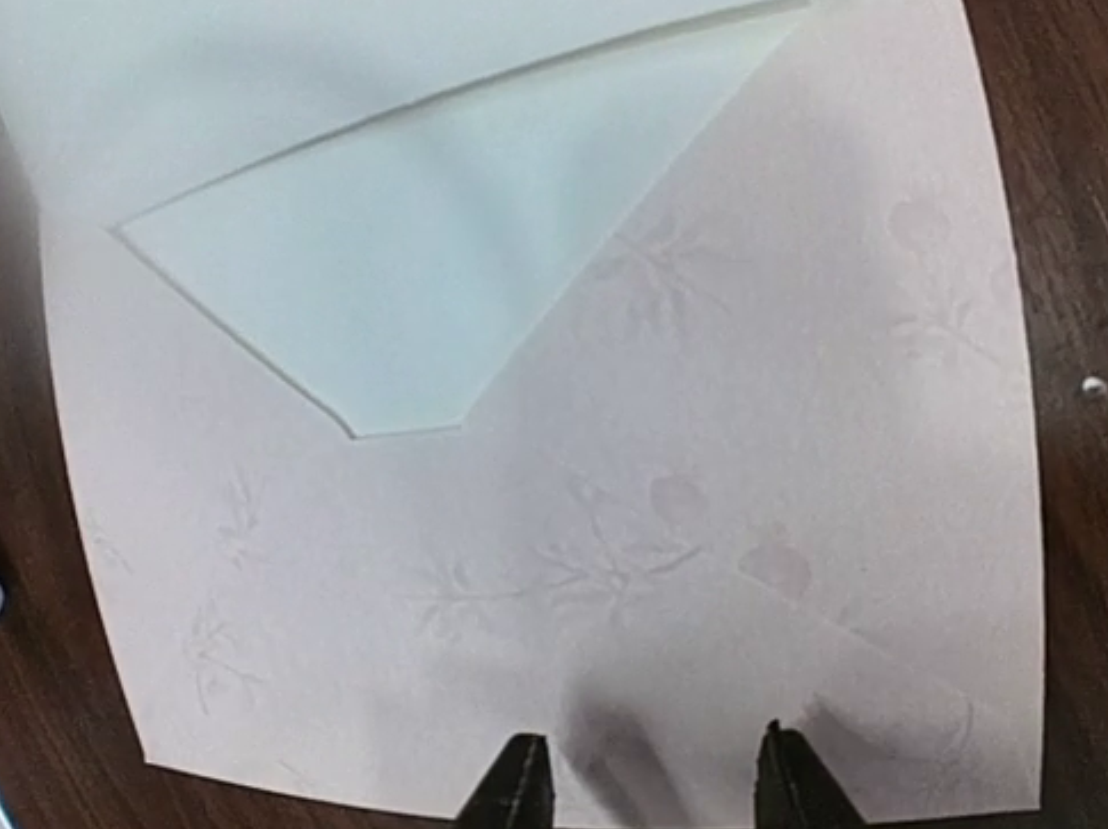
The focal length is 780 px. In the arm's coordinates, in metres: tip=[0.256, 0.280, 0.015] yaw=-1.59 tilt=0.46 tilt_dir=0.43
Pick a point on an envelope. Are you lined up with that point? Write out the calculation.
Envelope: at (576, 400)
Going straight down, the gripper lands at: (663, 750)
Gap right in the picture ≈ -0.010 m
Gap up in the picture ≈ 0.049 m
Picture right, in the arm's axes = (cos(yaw), sin(yaw)) = (cos(-1.59), sin(-1.59)) = (-0.019, -1.000)
Picture up, in the arm's axes = (-sin(yaw), cos(yaw)) = (1.000, -0.019)
Move = gap right * picture right + gap up * picture up = -0.010 * (-0.019, -1.000) + 0.049 * (1.000, -0.019) = (0.049, 0.009) m
Target = tip + move = (0.256, 0.280) + (0.049, 0.009) = (0.305, 0.289) m
Length of the move = sqrt(0.049^2 + 0.009^2) = 0.050 m
Lined up (within 0.02 m)? 0.050 >= 0.02, so no
